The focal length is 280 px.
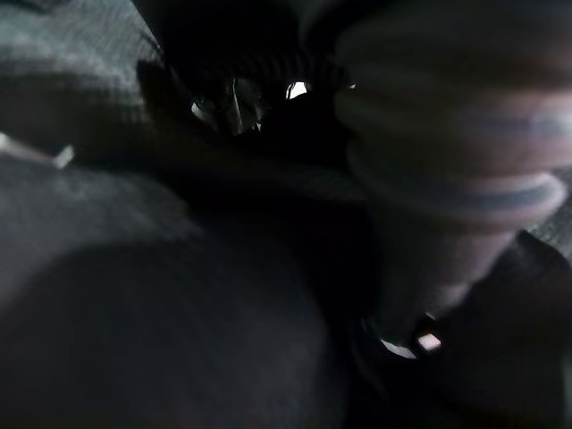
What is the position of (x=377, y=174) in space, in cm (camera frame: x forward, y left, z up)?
(7.3, -2.2, 1.5)

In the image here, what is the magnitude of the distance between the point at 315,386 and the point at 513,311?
61mm

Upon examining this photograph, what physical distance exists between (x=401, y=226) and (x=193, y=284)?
62 mm

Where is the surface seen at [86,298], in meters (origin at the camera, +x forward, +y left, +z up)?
(0.071, 0.053, -0.017)

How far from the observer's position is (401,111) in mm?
58

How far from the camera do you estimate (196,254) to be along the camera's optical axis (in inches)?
3.48

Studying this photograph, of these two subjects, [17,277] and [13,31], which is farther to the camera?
[13,31]

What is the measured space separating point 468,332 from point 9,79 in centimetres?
16.9

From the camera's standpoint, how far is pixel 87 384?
6.1cm

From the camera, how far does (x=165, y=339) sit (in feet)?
0.237

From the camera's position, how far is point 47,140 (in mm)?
98

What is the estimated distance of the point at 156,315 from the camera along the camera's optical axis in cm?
7.5

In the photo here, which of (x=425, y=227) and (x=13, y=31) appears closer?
(x=425, y=227)

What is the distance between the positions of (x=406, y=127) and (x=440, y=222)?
26mm

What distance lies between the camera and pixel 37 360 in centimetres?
6.0

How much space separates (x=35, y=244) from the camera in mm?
74
